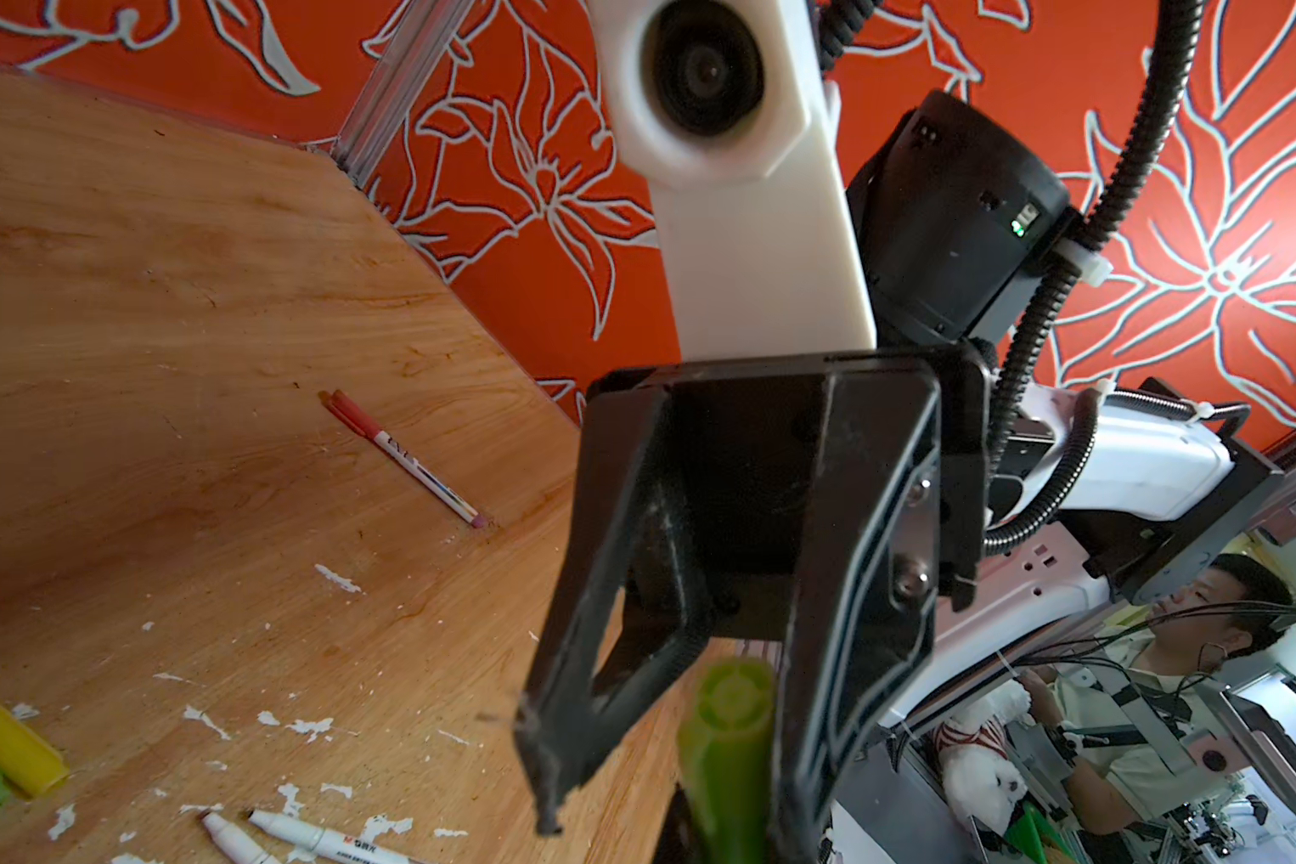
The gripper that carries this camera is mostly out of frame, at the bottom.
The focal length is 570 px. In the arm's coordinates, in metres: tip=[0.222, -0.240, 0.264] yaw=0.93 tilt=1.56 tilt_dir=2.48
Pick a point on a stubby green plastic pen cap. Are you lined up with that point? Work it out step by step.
Stubby green plastic pen cap: at (722, 795)
Spot straight below the gripper: (716, 821)
Offset right in the picture ≈ -0.012 m
Offset up in the picture ≈ -0.009 m (as if seen from straight overhead; perspective puts the point's pixel above the landing spot)
Picture right, in the arm's axes = (cos(yaw), sin(yaw)) = (cos(0.93), sin(0.93)) = (0.598, 0.802)
Picture up, in the arm's axes = (-sin(yaw), cos(yaw)) = (-0.802, 0.598)
Move = offset right × picture right + offset up × picture up = -0.012 × (0.598, 0.802) + (-0.009) × (-0.802, 0.598) = (0.000, -0.015) m
Goal = tip + move = (0.222, -0.240) + (0.000, -0.015) = (0.222, -0.255) m
Distance to move = √(0.000² + (-0.015)²) = 0.015 m
Lined up (within 0.02 m)? 0.015 < 0.02, so yes
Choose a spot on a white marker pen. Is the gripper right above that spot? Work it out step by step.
White marker pen: at (374, 861)
Spot straight below the gripper: (716, 821)
Offset right in the picture ≈ 0.006 m (as if seen from straight overhead; perspective puts the point's pixel left of the landing spot)
Offset up in the picture ≈ 0.106 m (as if seen from straight overhead; perspective puts the point's pixel below the landing spot)
Picture right, in the arm's axes = (cos(yaw), sin(yaw)) = (cos(0.93), sin(0.93)) = (0.598, 0.802)
Picture up, in the arm's axes = (-sin(yaw), cos(yaw)) = (-0.802, 0.598)
Move = offset right × picture right + offset up × picture up = 0.006 × (0.598, 0.802) + 0.106 × (-0.802, 0.598) = (-0.081, 0.068) m
Goal = tip + move = (0.222, -0.240) + (-0.081, 0.068) = (0.141, -0.172) m
Distance to move = √((-0.081)² + 0.068²) = 0.106 m
Lined up (within 0.02 m)? 0.106 ≥ 0.02, so no
